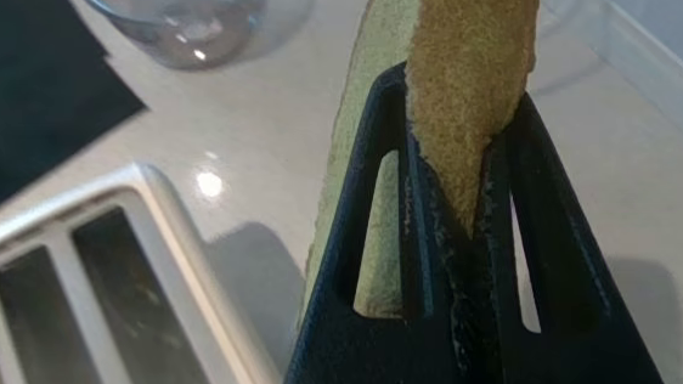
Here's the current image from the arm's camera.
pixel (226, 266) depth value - 593 mm
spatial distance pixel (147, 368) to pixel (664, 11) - 463 mm
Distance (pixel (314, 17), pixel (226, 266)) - 267 mm
